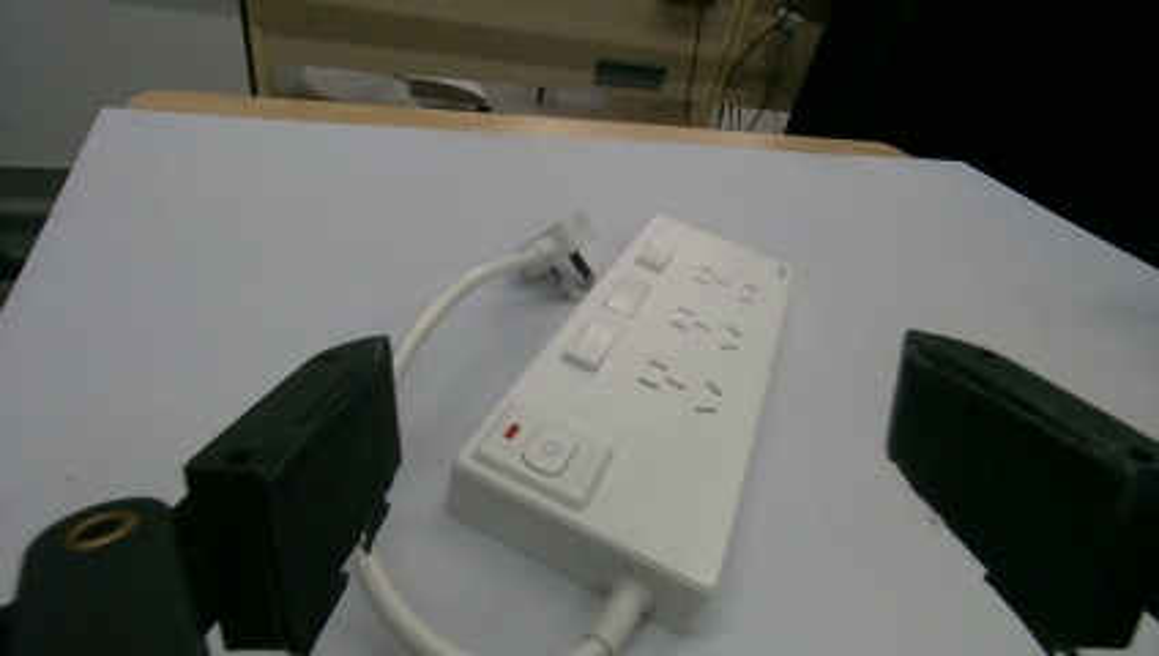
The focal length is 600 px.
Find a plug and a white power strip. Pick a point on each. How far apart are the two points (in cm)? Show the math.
Plug: at (569, 236), depth ≈ 28.2 cm
White power strip: at (602, 463), depth ≈ 19.0 cm
Difference in the image plane ≈ 8.7 cm
Depth difference = 28.2 − 19.0 = 9.2 cm
Total distance = √(difference in the image plane² + depth difference²) = √(8.7² + 9.2²) = 12.7 cm
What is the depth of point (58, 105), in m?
1.156
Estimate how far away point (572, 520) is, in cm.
17.3
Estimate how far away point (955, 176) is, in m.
0.628
